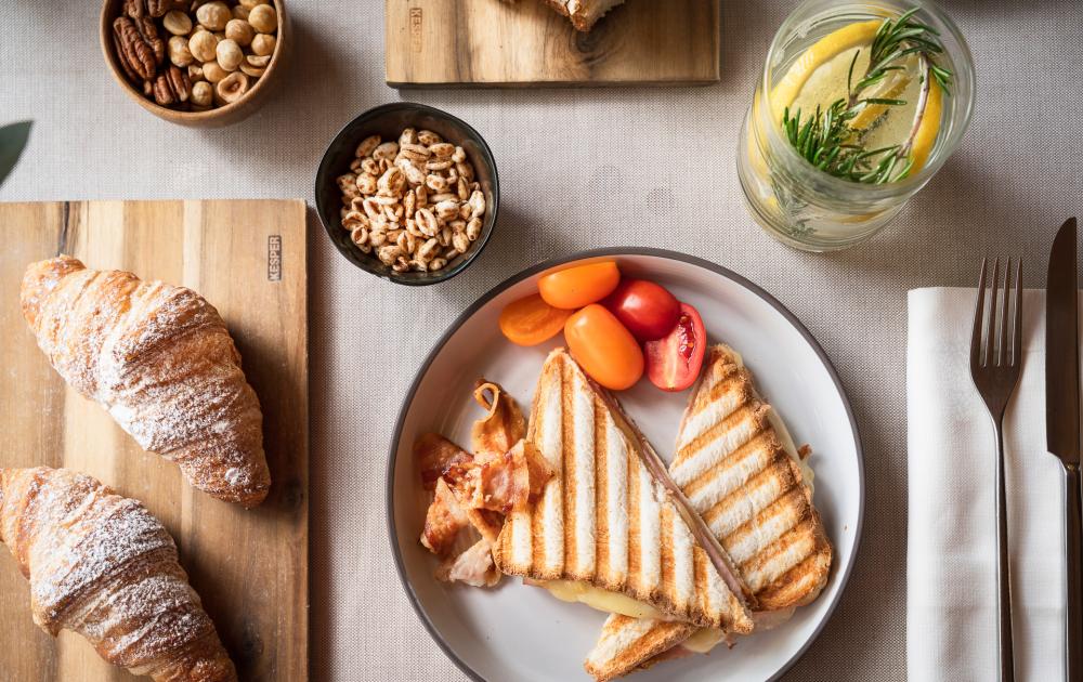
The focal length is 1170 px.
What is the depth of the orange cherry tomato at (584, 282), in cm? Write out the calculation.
Edge pixels: (541, 298), (619, 269)
True size ≈ 3.9 cm
Size in the image = √((619 - 541)² + (298 - 269)²) = 83 px
Depth = focal length × true size / size in the image = 1170 × 3.9 / 83 = 55.0 cm
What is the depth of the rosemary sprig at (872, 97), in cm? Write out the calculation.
Edge pixels: (770, 94), (949, 94)
True size ≈ 7.6 cm
Size in the image = 949 - 770 = 179 px
Depth = focal length × true size / size in the image = 1170 × 7.6 / 179 = 49.7 cm
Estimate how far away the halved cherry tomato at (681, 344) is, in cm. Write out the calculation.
Edge pixels: (680, 303), (680, 391)
True size ≈ 4.3 cm
Size in the image = 391 - 303 = 88 px
Depth = focal length × true size / size in the image = 1170 × 4.3 / 88 = 57.2 cm
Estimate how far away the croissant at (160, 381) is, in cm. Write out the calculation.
Edge pixels: (26, 268), (271, 480)
True size ≈ 15.0 cm
Size in the image = √((271 - 26)² + (480 - 268)²) = 324 px
Depth = focal length × true size / size in the image = 1170 × 15.0 / 324 = 54.2 cm
